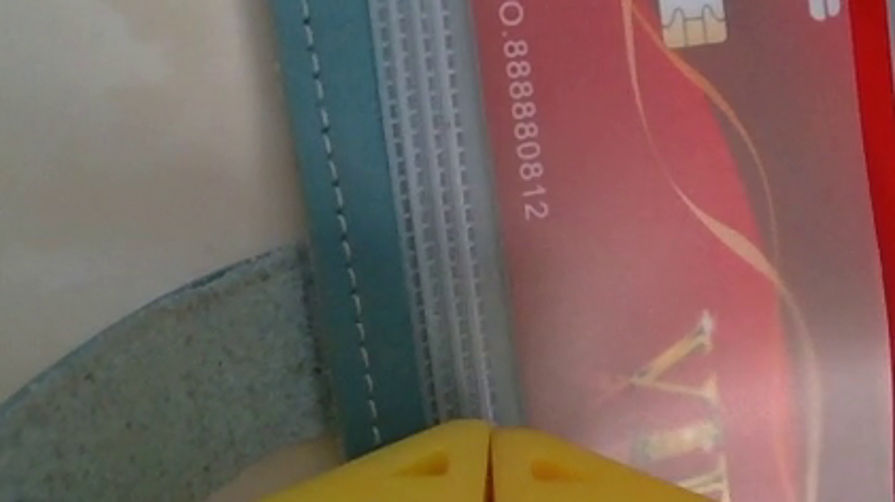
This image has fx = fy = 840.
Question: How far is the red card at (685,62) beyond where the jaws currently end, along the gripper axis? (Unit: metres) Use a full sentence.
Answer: Along the tool axis, the red card at (685,62) sits beyond the tool tip by 0.023 metres.

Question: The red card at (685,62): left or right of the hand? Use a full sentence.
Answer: Relative to the gripper, the red card at (685,62) is on the right.

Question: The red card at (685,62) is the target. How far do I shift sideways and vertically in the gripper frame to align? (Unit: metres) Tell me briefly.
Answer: Shift 0.022 metres right and 0.039 metres up.

